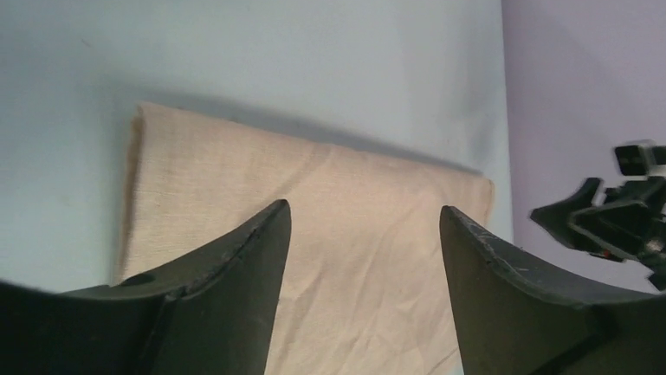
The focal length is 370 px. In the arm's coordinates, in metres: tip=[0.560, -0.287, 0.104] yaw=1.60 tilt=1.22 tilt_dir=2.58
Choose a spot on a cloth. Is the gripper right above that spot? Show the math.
Cloth: at (365, 322)
Where the gripper would land: (233, 204)
Error right in the picture ≈ 0.128 m
Error up in the picture ≈ -0.105 m
Picture right, in the arm's axes = (cos(yaw), sin(yaw)) = (cos(1.60), sin(1.60)) = (-0.029, 1.000)
Picture up, in the arm's axes = (-sin(yaw), cos(yaw)) = (-1.000, -0.029)
Move = error right × picture right + error up × picture up = 0.128 × (-0.029, 1.000) + (-0.105) × (-1.000, -0.029) = (0.101, 0.131) m
New position = tip + move = (0.560, -0.287) + (0.101, 0.131) = (0.661, -0.156) m
Length of the move = √(0.101² + 0.131²) = 0.165 m
Lined up (within 0.02 m)? 0.165 ≥ 0.02, so no
